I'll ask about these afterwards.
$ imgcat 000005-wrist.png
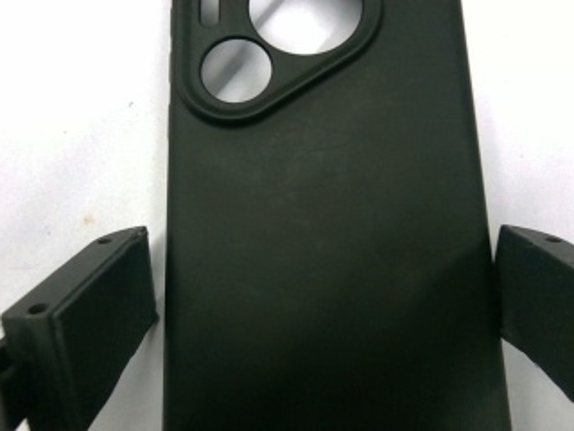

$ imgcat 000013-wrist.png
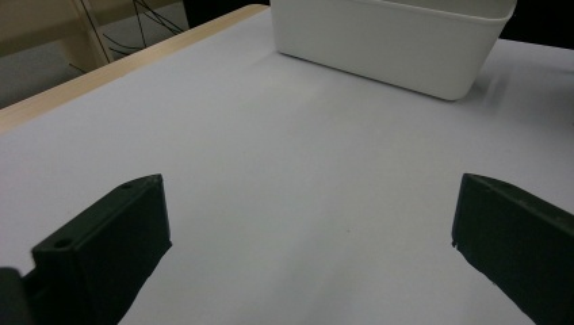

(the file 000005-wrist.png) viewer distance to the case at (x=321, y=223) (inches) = 3.4
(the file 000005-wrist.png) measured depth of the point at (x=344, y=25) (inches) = 4.5
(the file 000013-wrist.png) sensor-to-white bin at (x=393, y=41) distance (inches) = 13.0
